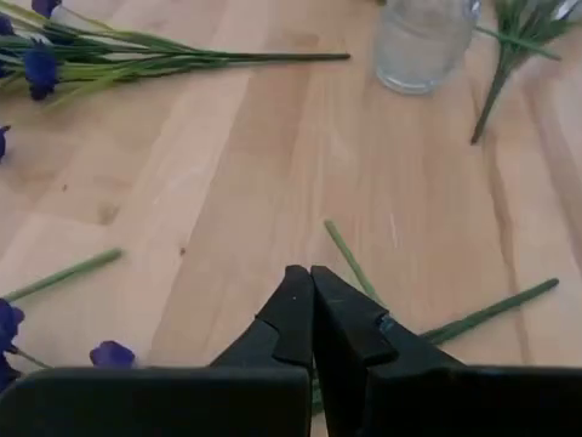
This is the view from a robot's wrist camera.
point (34,72) depth (from camera):
254 mm
closer to camera (point (63,151) vs point (207,84)):
point (63,151)
point (53,105)-to-point (505,108) depth gap:
68 mm
farther object (point (229,264) | point (33,67)):
point (33,67)
